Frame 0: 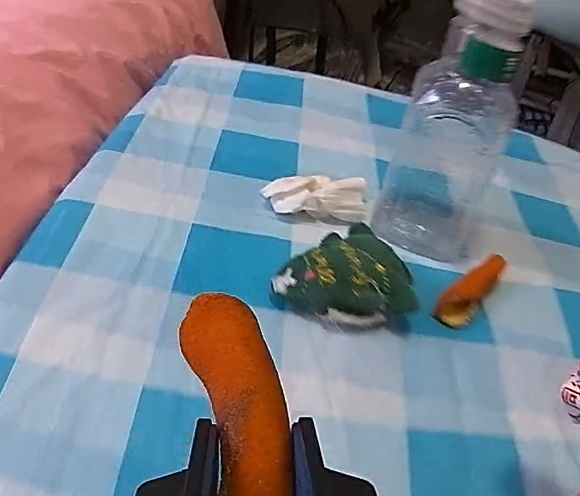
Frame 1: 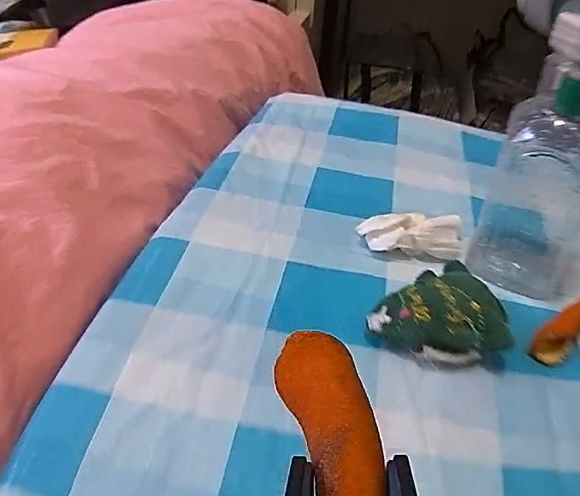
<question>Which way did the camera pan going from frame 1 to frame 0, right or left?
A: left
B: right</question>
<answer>B</answer>
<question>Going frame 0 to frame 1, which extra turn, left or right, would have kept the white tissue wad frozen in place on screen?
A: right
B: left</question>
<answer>A</answer>
